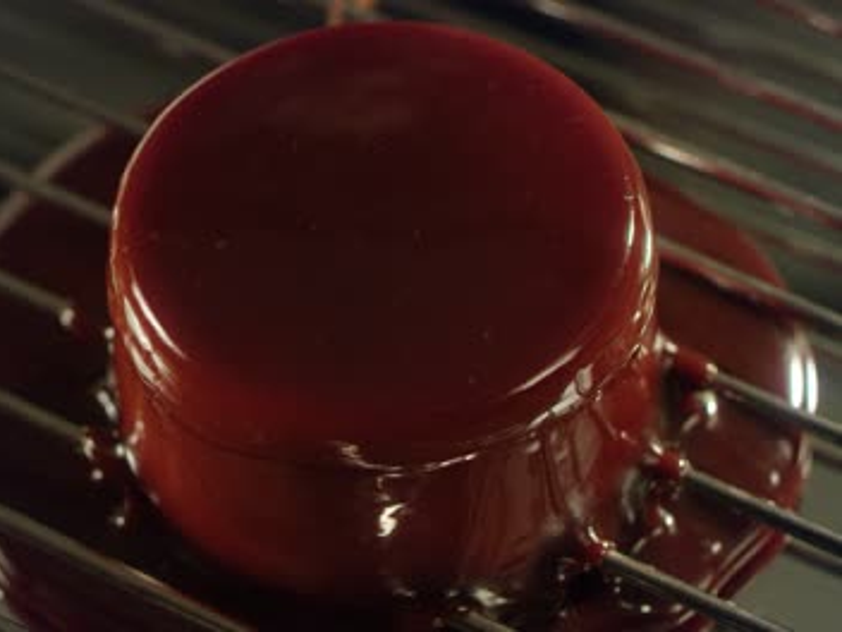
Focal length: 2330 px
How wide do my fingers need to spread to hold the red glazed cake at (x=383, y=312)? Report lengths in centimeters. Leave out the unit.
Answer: 7.6
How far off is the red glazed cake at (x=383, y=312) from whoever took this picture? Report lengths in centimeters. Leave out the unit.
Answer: 30.6
